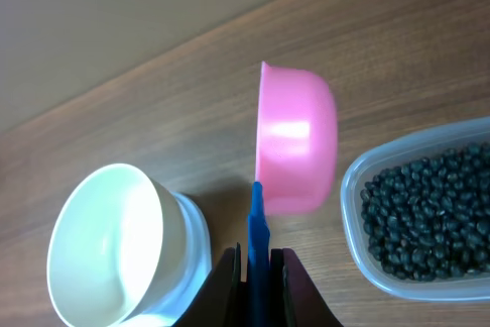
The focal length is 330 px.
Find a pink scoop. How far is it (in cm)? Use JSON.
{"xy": [296, 111], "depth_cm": 13.0}
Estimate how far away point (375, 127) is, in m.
0.350
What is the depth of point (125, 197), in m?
0.400
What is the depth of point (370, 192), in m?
0.281
